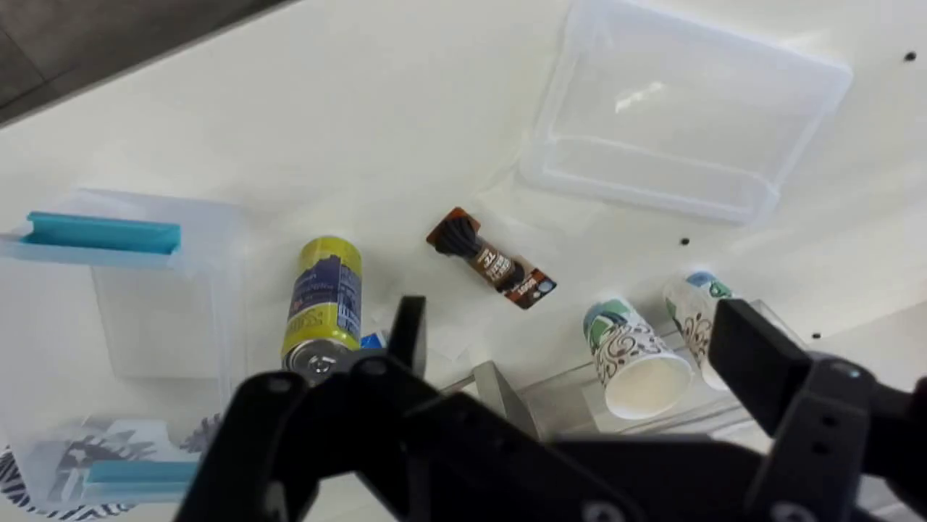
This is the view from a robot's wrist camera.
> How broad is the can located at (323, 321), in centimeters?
approximately 5.5 centimeters
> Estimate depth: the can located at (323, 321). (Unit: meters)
approximately 0.386 meters
